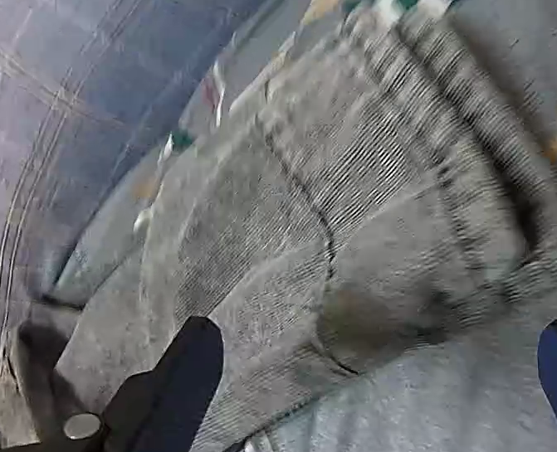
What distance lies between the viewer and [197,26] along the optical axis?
44.1 centimetres

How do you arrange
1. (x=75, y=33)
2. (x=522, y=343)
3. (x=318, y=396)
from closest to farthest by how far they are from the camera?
(x=522, y=343)
(x=318, y=396)
(x=75, y=33)

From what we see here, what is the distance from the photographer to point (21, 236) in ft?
1.79

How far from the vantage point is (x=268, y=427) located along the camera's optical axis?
20.0cm

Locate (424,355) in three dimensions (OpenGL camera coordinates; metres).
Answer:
(0.045, -0.042, -0.156)

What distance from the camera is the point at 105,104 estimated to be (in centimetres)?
47.9

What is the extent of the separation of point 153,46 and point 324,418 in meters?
0.39

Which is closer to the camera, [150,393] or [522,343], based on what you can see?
[150,393]

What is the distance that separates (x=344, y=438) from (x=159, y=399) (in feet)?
0.33

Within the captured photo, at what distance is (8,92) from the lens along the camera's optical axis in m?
0.46

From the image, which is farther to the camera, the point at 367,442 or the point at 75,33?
the point at 75,33

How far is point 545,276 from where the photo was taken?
12.9 cm

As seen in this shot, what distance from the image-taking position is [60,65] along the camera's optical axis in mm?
455

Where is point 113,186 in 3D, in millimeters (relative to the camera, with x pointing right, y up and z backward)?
(-177, 39, -522)

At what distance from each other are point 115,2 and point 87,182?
0.19 m

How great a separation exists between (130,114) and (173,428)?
44.0cm

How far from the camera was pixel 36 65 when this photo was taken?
1.484 feet
